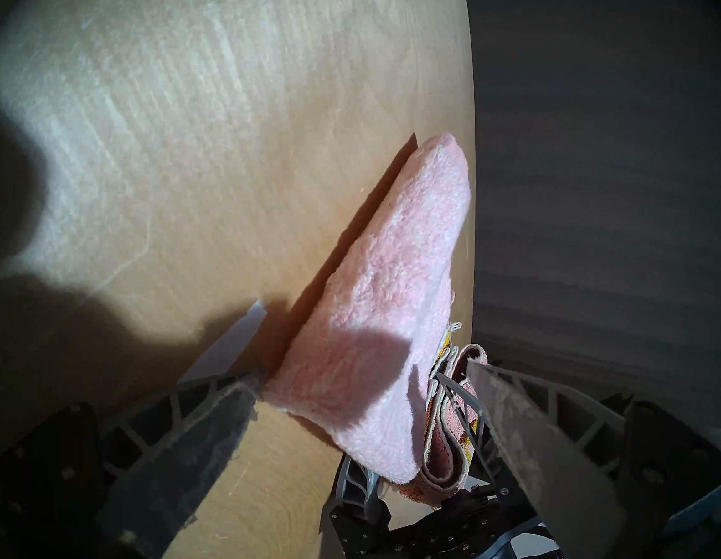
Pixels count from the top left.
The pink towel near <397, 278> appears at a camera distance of 5.3 in.
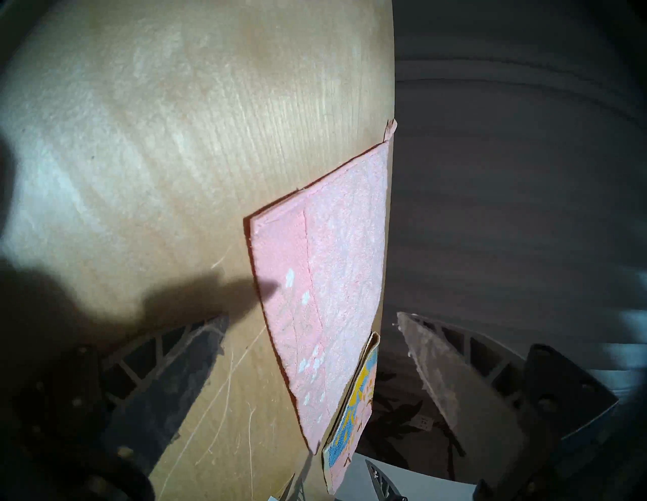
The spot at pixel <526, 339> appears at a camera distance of 41.1 in.
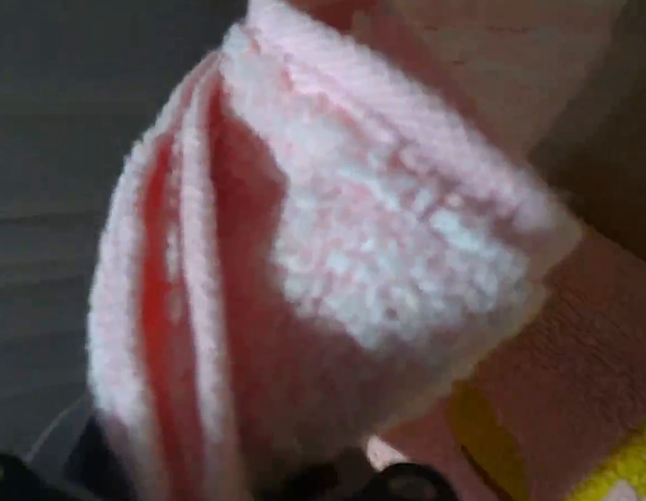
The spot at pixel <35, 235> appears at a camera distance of 38.2 in.
